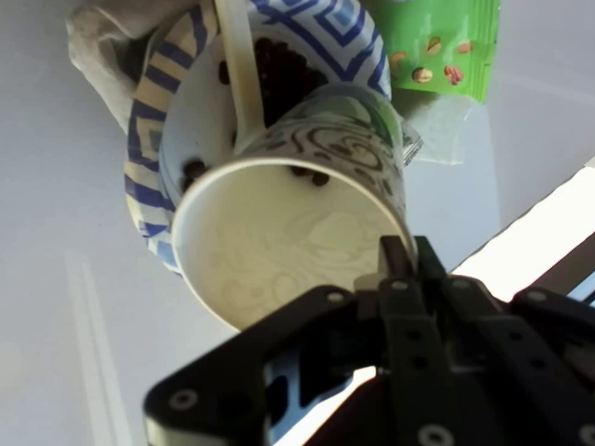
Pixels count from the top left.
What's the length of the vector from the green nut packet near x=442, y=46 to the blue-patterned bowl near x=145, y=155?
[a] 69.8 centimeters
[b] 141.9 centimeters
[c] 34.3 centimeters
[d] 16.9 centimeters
d
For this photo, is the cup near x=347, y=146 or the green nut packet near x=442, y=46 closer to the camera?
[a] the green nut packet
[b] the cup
b
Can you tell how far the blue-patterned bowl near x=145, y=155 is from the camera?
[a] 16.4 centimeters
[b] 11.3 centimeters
a
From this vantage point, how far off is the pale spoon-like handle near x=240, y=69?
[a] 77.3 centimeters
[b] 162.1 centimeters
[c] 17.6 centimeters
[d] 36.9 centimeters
c
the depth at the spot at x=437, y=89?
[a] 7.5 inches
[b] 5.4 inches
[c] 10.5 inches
c
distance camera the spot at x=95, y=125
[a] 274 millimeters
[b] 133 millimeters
a
